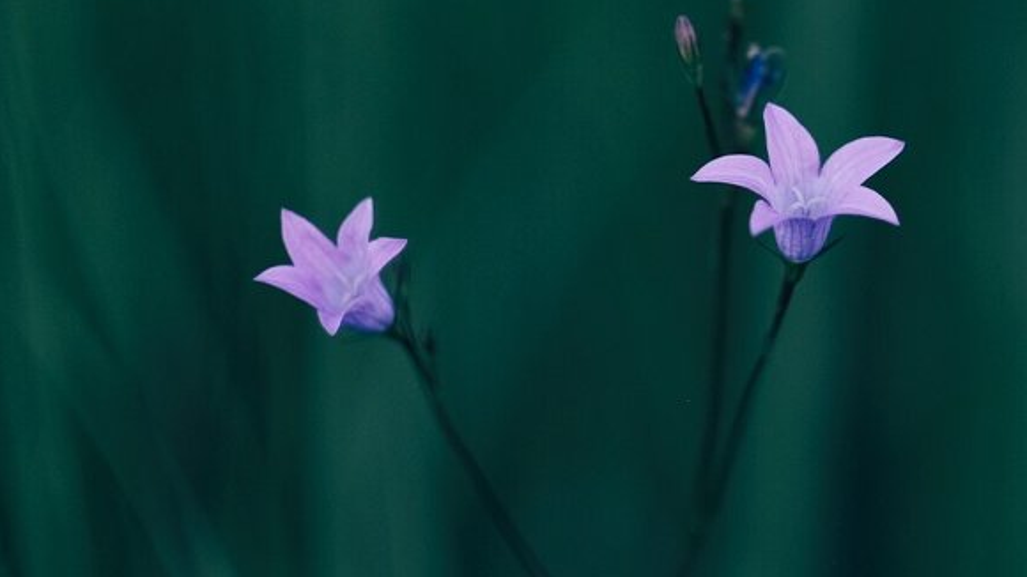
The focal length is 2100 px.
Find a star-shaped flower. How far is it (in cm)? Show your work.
Position in the image: (804, 183)
Edges: (694, 177), (884, 197)
Apparent span = √((884 - 694)² + (197 - 177)²) = 191 px
Physical span ≈ 2.5 cm
Distance = focal length · physical span / apparent span = 2100 · 2.5 / 191 = 27.5 cm
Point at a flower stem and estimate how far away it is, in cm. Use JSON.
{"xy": [716, 489], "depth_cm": 28.7}
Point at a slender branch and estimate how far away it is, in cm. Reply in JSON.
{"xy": [516, 540], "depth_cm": 26.2}
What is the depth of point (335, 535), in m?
0.327
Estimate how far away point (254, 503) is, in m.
0.345
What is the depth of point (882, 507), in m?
0.373
